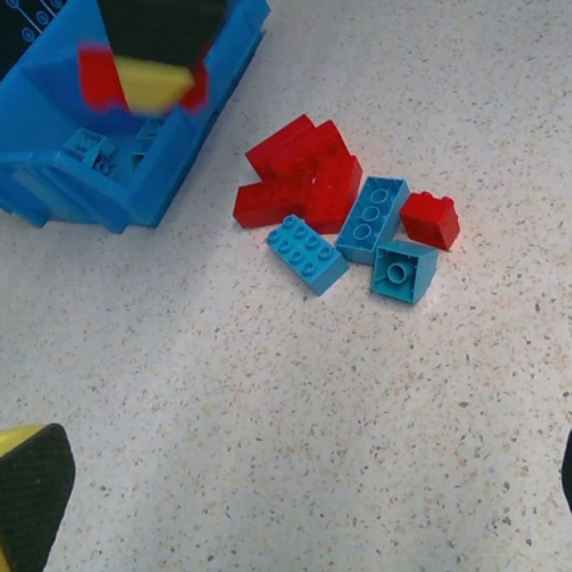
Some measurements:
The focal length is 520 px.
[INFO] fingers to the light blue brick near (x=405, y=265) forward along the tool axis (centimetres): 23.0
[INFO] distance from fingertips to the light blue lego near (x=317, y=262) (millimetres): 278
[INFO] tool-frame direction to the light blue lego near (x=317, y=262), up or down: down
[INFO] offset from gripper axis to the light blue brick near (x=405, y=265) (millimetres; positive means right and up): 56, -78
